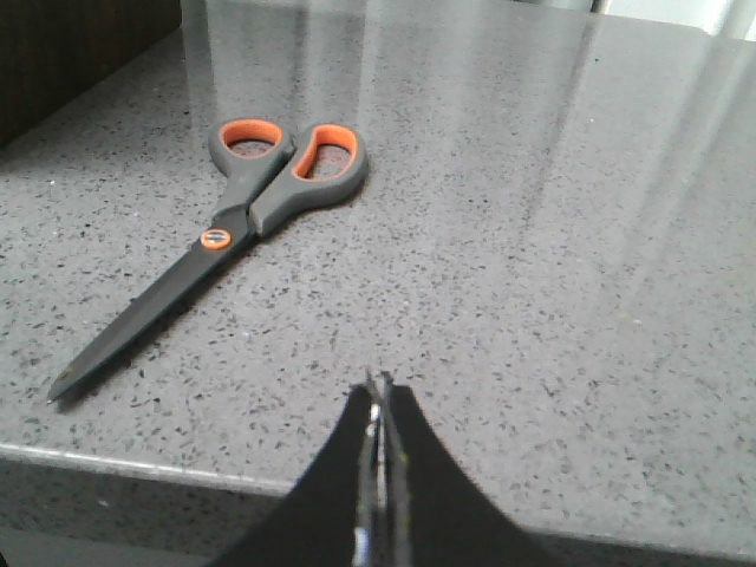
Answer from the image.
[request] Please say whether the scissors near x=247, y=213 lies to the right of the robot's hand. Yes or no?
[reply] no
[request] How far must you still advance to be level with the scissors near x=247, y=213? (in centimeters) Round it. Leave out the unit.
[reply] 14
